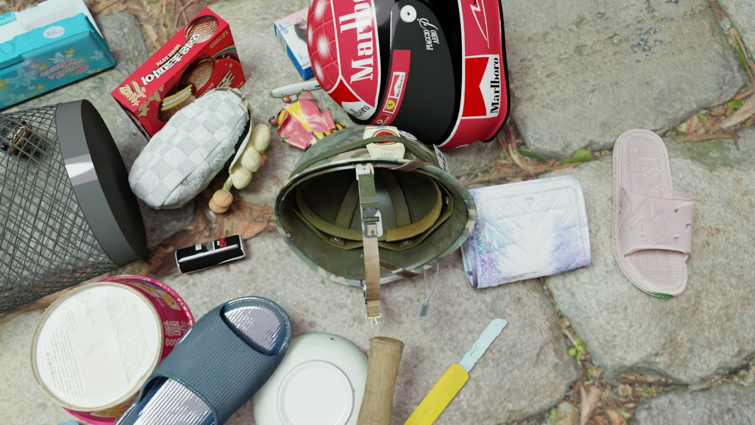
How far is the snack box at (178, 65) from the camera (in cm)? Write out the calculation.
Endpoints: (129, 117), (230, 28)
True size: about 17.0 cm
Size in pixels = sqrt((230 - 129)^2 + (117 - 28)^2) = 135 px
Focal length: about 540 px
Depth = focal length * true size / size in pixels = 540 * 17.0 / 135 = 68.0 cm
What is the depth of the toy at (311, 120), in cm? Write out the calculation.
Endpoints: (284, 97), (325, 136)
True size: about 7.6 cm
Size in pixels = sqrt((325 - 284)^2 + (136 - 97)^2) = 57 px
Depth = focal length * true size / size in pixels = 540 * 7.6 / 57 = 72.0 cm
